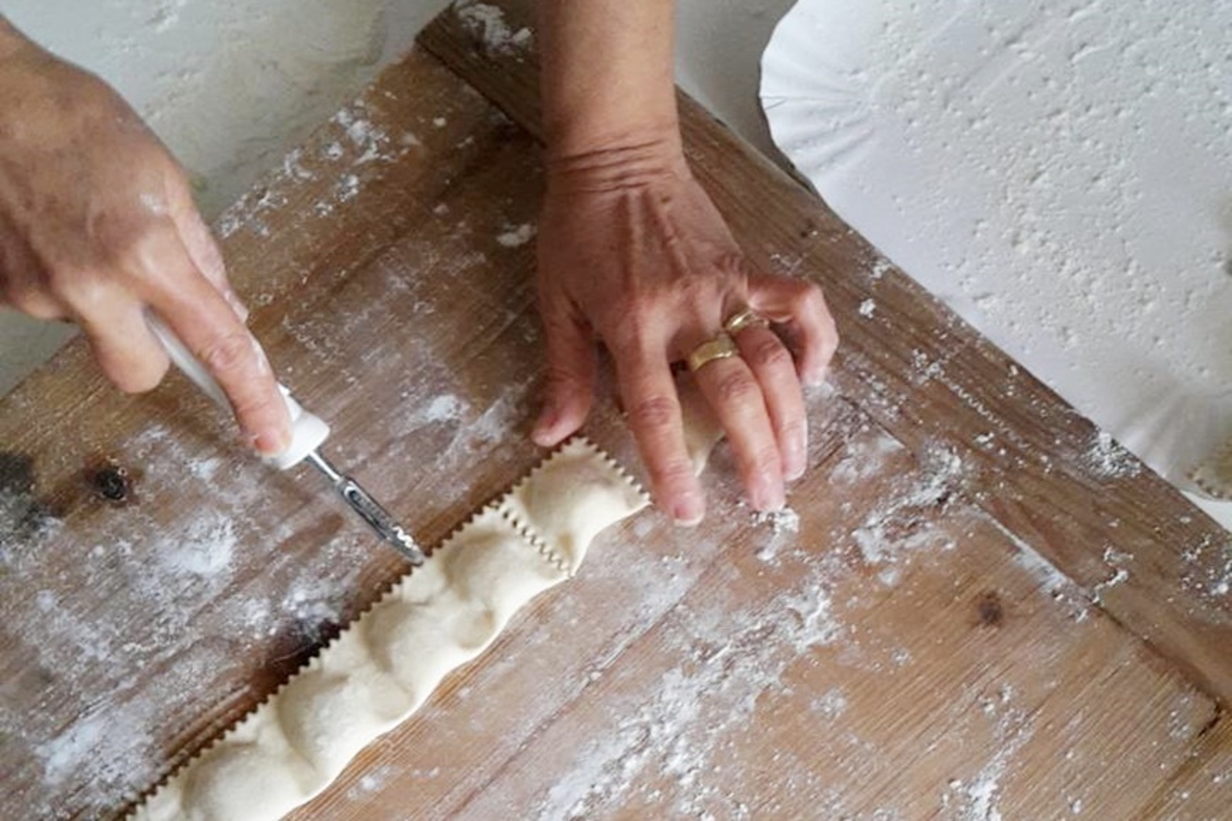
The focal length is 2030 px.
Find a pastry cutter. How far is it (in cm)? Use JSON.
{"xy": [299, 446], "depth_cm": 82.8}
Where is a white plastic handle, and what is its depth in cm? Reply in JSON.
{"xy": [210, 387], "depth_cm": 80.0}
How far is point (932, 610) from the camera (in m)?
0.89
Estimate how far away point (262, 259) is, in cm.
94.0
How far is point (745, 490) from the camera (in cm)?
89.8
